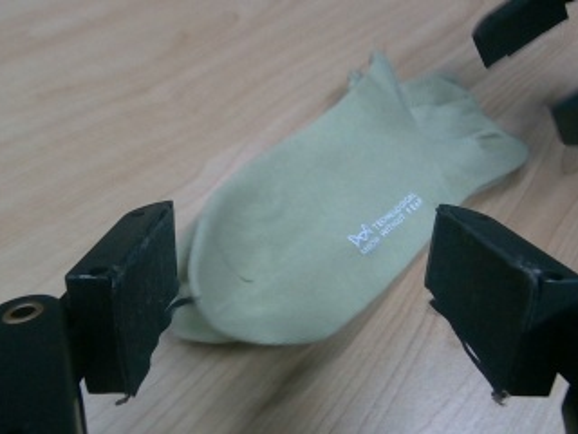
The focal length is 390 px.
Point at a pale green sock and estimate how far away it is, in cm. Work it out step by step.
Location: (311, 230)
Edge pixels: (269, 152), (389, 283)
Size in pixels = √((389 − 269)² + (283 − 152)²) = 178 px
Physical size ≈ 7.3 cm
Depth = focal length × physical size ÷ size in pixels = 390 × 7.3 ÷ 178 = 16.0 cm
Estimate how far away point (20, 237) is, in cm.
16.0
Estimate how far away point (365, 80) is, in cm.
19.4
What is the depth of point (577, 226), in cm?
18.6
